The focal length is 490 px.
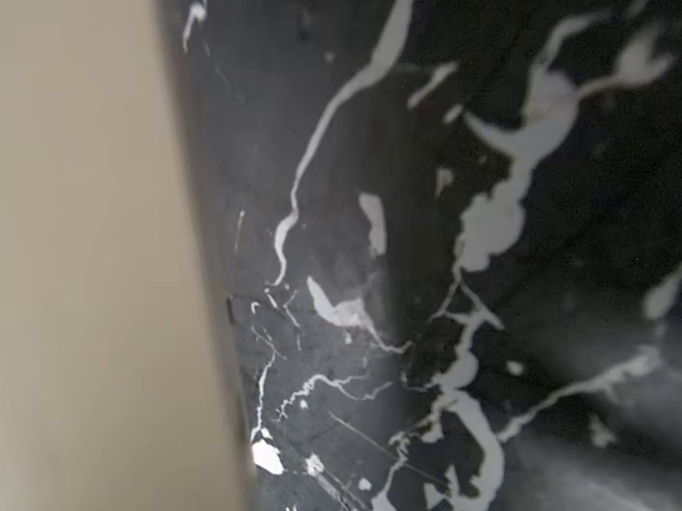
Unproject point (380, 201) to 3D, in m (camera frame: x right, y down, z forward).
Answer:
(0.005, -0.008, 0.092)

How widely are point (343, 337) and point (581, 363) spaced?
0.133 feet

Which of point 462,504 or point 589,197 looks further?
point 462,504

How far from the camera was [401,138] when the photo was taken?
0.285 ft

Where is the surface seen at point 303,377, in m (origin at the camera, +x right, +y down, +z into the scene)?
(-0.009, 0.027, 0.117)

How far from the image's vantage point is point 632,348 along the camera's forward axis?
8.0cm

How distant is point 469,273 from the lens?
88mm

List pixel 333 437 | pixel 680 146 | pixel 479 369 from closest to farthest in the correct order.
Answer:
pixel 680 146 < pixel 479 369 < pixel 333 437

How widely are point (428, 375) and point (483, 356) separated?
0.037ft

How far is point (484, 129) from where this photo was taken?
0.264 ft

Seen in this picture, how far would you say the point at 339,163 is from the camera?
9.4 centimetres

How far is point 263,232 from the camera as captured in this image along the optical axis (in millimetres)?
109

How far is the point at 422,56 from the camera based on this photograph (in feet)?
0.268

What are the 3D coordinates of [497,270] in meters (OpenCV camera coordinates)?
(0.023, 0.003, 0.086)

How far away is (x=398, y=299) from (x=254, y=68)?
49 mm

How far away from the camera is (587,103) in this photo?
0.243 ft

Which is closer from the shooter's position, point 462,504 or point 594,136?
point 594,136

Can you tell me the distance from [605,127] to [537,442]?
4.7cm

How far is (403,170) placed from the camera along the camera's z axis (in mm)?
88

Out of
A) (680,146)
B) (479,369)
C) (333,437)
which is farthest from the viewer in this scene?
(333,437)

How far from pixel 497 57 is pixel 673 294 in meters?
0.036

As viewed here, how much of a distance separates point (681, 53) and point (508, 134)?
0.018m

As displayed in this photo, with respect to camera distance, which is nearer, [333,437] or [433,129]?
[433,129]
